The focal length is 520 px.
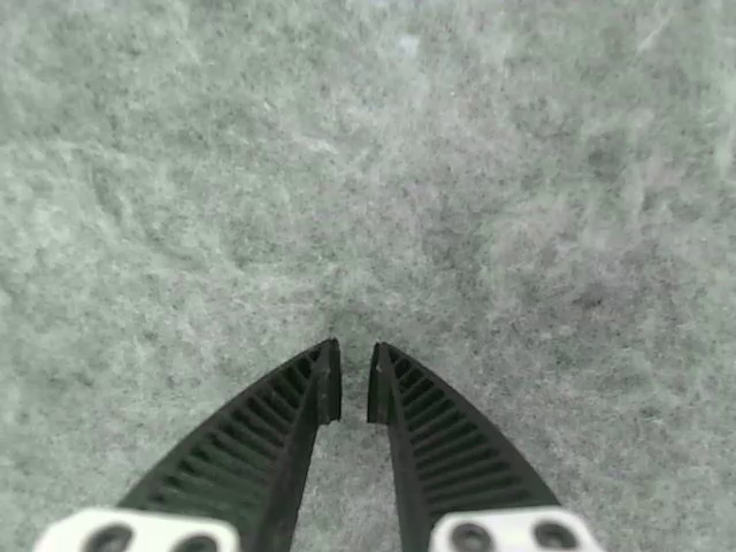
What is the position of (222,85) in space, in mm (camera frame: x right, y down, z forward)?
(-33, -44, 125)

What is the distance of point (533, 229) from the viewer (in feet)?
0.441

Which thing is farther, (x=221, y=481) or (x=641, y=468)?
(x=641, y=468)

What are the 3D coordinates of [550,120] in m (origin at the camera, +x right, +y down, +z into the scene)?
(0.048, -0.038, 0.134)

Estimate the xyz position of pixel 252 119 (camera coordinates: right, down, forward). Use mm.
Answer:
(-27, -36, 126)

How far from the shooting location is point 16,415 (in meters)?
0.124

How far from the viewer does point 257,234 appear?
0.128m

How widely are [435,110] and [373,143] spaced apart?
0.058ft

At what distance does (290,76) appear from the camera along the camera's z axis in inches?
4.99

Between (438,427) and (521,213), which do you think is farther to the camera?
(521,213)

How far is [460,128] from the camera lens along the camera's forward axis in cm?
13.2

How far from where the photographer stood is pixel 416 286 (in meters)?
0.132

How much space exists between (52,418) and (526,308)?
0.120 metres

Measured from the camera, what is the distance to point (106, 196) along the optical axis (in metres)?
0.124

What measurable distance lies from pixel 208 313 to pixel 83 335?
0.097 ft

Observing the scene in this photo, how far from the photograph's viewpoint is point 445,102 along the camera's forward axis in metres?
0.131

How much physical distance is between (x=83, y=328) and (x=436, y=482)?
9.0 centimetres

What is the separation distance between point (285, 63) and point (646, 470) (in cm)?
14.2

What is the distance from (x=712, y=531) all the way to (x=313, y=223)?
0.140m

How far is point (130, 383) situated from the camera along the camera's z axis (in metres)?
0.127

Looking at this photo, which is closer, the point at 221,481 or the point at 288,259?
the point at 221,481
